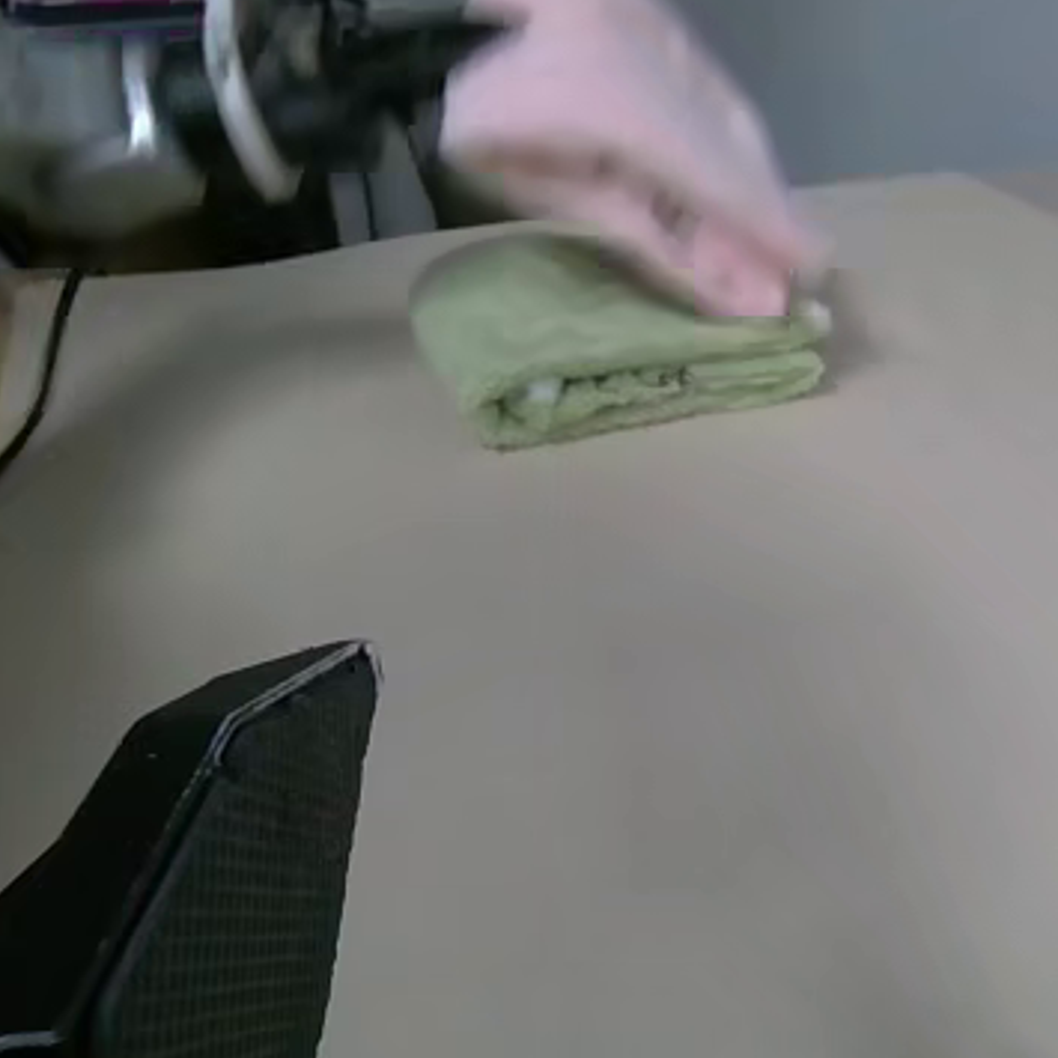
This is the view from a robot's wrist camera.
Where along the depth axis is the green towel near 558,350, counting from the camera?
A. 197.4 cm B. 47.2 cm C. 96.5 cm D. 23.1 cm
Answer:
B
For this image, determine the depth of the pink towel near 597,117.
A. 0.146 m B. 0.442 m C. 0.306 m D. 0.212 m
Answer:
B
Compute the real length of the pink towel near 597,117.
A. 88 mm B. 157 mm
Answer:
B
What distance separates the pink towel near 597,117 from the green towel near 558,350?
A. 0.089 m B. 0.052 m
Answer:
A
